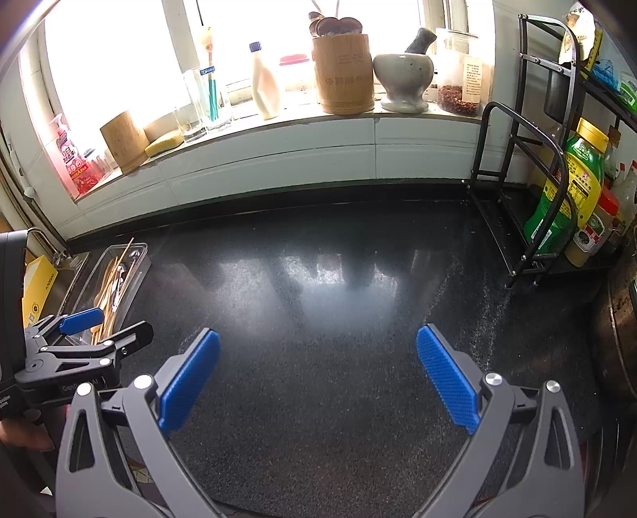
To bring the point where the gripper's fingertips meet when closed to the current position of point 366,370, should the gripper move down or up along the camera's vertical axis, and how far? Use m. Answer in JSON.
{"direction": "down", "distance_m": 0.095}

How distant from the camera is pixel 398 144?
1.251 ft

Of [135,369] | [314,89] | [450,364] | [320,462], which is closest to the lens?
[450,364]

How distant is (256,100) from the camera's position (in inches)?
13.81

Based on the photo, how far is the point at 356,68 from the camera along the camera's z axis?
0.284m

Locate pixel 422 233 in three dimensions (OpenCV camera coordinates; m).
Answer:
(0.176, -0.048, 0.394)

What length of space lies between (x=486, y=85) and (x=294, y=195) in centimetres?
43.4

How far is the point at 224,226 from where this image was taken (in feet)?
1.587

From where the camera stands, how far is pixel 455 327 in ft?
0.928

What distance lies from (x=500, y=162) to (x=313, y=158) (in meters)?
0.374

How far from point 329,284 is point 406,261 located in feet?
0.412

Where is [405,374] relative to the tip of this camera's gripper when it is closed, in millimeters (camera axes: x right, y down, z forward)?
(102, 99, 130)

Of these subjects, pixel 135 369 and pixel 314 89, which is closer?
pixel 135 369

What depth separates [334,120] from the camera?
359 millimetres

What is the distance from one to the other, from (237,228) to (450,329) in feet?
1.382

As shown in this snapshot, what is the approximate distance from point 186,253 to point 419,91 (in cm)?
53.3

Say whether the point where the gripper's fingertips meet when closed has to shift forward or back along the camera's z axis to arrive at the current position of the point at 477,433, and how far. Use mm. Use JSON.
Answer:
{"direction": "back", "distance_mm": 87}

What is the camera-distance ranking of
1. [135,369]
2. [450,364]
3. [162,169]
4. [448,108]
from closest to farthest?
1. [450,364]
2. [135,369]
3. [448,108]
4. [162,169]

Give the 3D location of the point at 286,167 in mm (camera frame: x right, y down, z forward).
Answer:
(-62, -177, 435)

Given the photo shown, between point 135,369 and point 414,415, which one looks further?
point 135,369

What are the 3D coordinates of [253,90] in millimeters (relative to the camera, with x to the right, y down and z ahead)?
(-115, -296, 337)

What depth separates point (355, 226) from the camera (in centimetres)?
42.7

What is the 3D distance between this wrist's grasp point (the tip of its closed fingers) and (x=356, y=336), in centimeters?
18.7

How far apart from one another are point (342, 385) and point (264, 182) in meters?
0.390

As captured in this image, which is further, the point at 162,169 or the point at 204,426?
the point at 162,169

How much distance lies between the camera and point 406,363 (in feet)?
0.878

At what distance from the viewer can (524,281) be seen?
11.78 inches
